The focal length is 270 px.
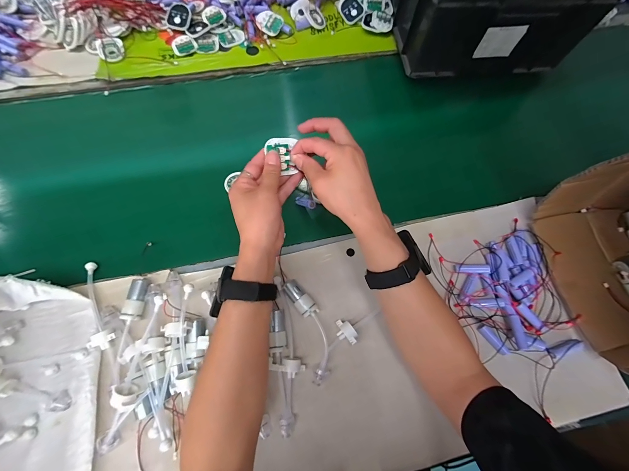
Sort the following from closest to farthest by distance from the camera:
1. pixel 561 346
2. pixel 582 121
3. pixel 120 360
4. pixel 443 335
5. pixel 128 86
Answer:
pixel 443 335, pixel 120 360, pixel 561 346, pixel 128 86, pixel 582 121

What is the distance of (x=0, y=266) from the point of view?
2.024 ft

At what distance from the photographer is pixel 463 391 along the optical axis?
314 mm

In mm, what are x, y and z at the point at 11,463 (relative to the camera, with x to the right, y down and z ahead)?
(-401, 302, 362)

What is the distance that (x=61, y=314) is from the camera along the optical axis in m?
0.411

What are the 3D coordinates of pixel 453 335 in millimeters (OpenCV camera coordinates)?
(172, 124, 339)

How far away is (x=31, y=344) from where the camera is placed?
1.319ft

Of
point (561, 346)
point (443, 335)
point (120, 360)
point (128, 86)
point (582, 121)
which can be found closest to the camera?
point (443, 335)

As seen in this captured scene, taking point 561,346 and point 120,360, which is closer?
point 120,360

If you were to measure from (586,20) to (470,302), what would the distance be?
23.03 inches

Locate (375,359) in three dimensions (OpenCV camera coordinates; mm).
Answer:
(92, 186, 412)

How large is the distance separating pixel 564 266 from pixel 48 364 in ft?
2.671

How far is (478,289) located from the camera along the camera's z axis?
449 millimetres

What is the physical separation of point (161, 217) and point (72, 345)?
24.6cm

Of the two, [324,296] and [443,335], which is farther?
[324,296]

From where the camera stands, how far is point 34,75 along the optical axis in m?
0.561

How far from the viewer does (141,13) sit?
60.9 centimetres

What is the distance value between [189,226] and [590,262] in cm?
75.1

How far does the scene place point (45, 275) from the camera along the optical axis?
15.55 inches

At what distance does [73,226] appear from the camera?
43.4cm

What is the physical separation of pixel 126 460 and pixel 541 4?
960 millimetres

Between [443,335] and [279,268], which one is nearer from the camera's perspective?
[443,335]

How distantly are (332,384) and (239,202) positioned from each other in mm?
292
